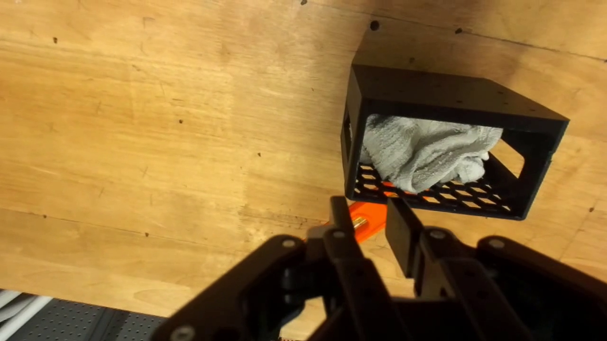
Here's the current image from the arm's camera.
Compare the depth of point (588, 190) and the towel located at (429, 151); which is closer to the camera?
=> The nearer one is the towel located at (429, 151).
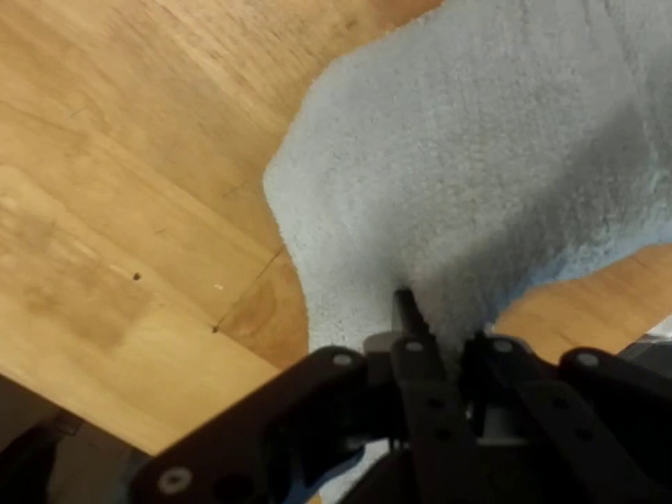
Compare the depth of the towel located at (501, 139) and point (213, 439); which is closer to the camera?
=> The nearer one is point (213, 439).
